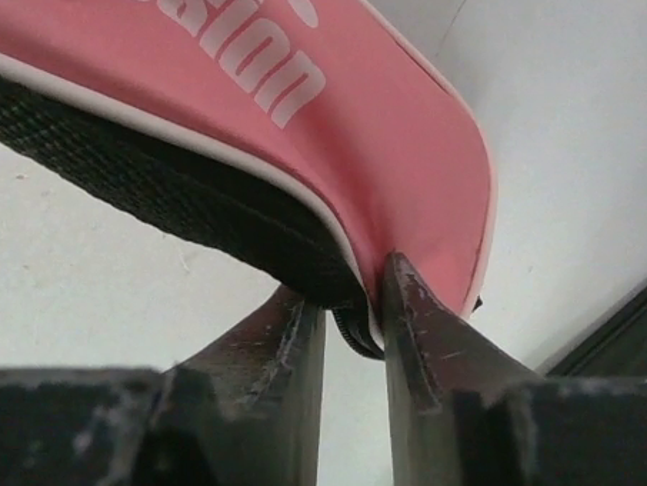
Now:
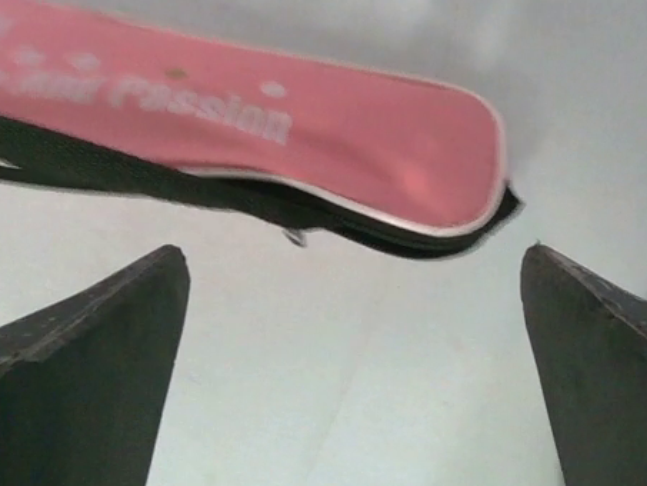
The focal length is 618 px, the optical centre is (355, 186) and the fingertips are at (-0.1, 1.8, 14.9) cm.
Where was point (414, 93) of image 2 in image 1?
[429, 91]
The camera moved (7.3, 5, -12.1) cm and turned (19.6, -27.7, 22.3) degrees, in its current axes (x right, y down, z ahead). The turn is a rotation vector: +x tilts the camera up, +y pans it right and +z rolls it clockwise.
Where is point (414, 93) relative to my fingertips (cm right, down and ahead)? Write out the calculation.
In image 1: (429, 91)
Lens distortion: small
Without the rotation = (429, 91) rotated by (-19.6, 27.7, -22.3) degrees = (765, 213)
Shift in x = 765 - 414 = 351 px
Pixels from centre = 765 - 355 = 410 px
Depth = (focal length * move right - pixels from centre * move ahead) / shift = (618 * 7.3 - 410 * (-12.1)) / 351 = (4511.4 - (-4961)) / 351 = 9472.4 / 351 = 27.0 cm
Right of the camera = (x - centre x) * depth / focal length = (414 - 355) * 27.0 / 618 = 2.6 cm
Down from the camera = (y - centre y) * depth / focal length = (93 - 186) * 27.0 / 618 = -4.1 cm
Offset = (right, down, depth) - fingertips = (2.6, -4.1, 27.0) - (-0.1, 1.8, 14.9) = (2.7, -5.9, 12.1) cm
Between the fingers? no
